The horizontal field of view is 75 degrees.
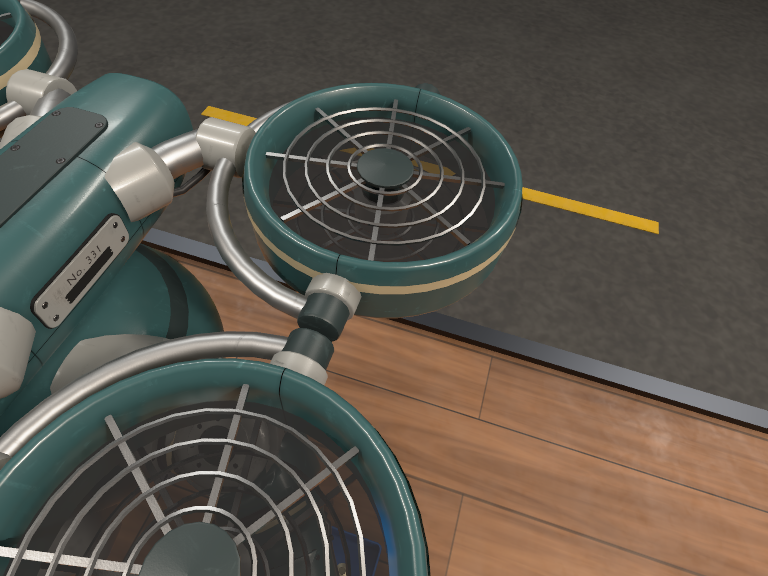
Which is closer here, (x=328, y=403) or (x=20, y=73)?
(x=328, y=403)

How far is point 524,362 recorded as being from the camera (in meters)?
0.944

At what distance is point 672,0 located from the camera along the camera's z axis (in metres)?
3.878

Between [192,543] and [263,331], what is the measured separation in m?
0.708

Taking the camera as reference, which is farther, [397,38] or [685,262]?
[397,38]

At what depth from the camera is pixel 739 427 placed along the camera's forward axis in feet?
2.936

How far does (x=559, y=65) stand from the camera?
3.223m

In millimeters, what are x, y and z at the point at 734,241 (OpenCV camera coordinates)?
(1673, -222, 2401)

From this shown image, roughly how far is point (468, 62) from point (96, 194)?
10.446 feet

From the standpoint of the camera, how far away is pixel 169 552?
25.0 centimetres

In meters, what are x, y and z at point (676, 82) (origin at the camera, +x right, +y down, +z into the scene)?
(1.858, -1.305, 3.194)

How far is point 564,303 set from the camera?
6.964 feet

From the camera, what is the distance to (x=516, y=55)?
3.261 m

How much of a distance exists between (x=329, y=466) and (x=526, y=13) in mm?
4052

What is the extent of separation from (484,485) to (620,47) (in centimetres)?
355.2

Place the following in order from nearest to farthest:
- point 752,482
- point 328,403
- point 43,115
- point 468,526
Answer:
point 328,403 < point 43,115 < point 468,526 < point 752,482

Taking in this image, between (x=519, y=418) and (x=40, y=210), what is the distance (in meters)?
0.762

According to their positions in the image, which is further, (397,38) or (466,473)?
(397,38)

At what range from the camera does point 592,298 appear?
84.54 inches

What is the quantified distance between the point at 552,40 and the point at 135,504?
383.0 cm

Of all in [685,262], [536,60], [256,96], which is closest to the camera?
[685,262]

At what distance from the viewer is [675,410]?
90.6 centimetres

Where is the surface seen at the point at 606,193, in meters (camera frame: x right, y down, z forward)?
(1.124, -0.478, 2.541)
